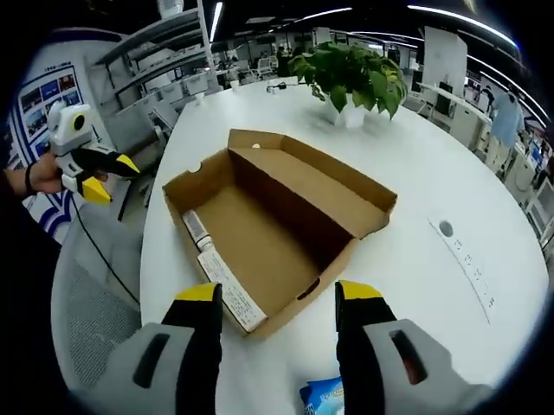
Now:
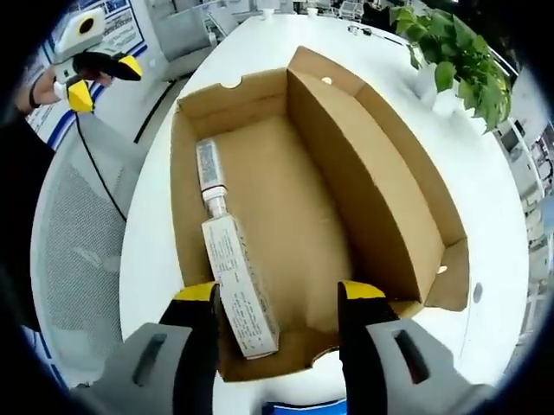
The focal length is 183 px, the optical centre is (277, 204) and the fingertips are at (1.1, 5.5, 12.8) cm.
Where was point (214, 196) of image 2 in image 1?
[205, 243]
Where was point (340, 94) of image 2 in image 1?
[269, 152]
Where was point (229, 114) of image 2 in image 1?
[199, 191]
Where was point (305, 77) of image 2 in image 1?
[241, 150]
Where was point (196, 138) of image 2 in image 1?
[180, 213]
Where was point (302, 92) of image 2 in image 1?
[242, 161]
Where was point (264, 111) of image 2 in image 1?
[221, 182]
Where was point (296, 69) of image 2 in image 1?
[233, 147]
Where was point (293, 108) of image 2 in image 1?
[239, 175]
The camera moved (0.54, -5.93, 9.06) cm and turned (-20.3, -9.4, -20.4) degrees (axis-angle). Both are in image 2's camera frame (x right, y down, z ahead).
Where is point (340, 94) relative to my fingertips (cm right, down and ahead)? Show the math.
Match in image 1: (269, 152)
Lens distortion: too large to triangulate
Depth: about 22.7 cm
Right of the camera: about 9.4 cm
Down from the camera: about -16.5 cm
From the fingertips = (right, down, depth) - fingertips = (9.4, -16.5, 22.7) - (1.1, 5.5, 12.8) = (8.3, -22.0, 9.9) cm
Between the fingers? no
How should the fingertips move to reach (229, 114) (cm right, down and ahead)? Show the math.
Match in image 1: (199, 191)
Lens distortion: too large to triangulate
Depth: about 23.1 cm
Right of the camera: about -6.8 cm
Down from the camera: about -12.7 cm
From the fingertips = (right, down, depth) - fingertips = (-6.8, -12.7, 23.1) - (1.1, 5.5, 12.8) = (-7.9, -18.2, 10.3) cm
Between the fingers? no
